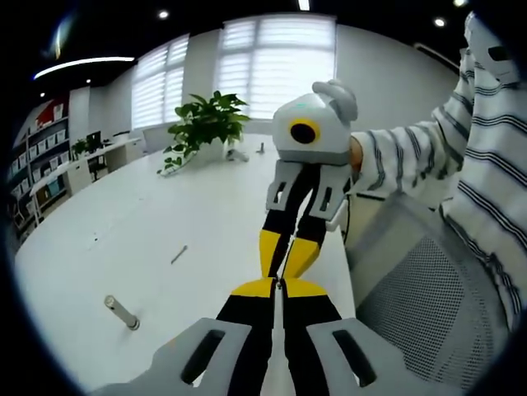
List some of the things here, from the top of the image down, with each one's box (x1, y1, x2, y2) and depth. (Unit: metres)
- green potted plant: [164, 91, 250, 172], 0.695 m
- gray mesh chair: [142, 127, 175, 153], 1.070 m

